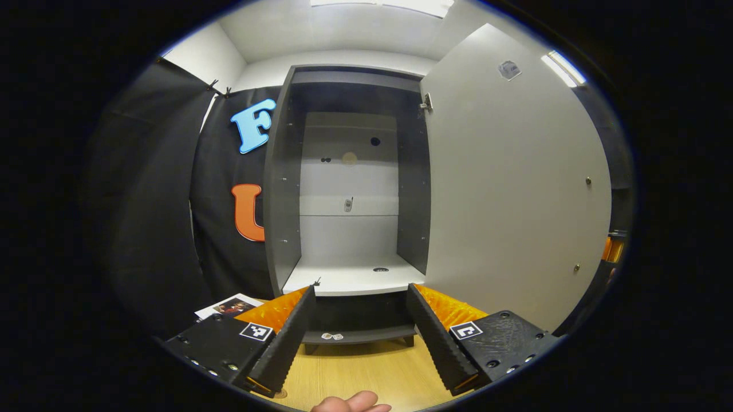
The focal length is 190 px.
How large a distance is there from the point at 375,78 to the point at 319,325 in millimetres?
793

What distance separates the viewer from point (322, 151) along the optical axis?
0.59 m

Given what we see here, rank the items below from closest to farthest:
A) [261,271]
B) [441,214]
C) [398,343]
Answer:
[441,214] → [398,343] → [261,271]

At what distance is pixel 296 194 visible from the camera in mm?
526

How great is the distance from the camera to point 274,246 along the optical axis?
312 mm

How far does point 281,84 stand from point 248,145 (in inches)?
18.08

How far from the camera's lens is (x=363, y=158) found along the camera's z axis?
614 millimetres

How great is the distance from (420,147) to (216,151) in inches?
36.39

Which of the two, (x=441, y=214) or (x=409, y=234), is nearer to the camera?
(x=441, y=214)

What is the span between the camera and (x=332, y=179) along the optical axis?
59.4 centimetres

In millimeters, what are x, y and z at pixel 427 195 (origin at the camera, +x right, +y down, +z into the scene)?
(148, -34, 416)

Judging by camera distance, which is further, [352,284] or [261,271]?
[261,271]

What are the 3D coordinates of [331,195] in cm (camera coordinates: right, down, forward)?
(-11.0, -4.5, 59.3)

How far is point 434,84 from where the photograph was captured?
0.32 metres

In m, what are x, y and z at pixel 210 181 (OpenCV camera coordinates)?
(-0.748, -0.144, 0.641)

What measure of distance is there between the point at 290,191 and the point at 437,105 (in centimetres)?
43.6

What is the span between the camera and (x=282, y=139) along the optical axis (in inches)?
13.57

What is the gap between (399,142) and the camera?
60.2 centimetres

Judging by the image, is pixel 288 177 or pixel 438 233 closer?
pixel 438 233

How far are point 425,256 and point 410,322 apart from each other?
257mm

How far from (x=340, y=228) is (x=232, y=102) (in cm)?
102.1

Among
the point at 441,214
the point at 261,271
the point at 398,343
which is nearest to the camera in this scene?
the point at 441,214

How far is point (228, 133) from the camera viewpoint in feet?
2.19
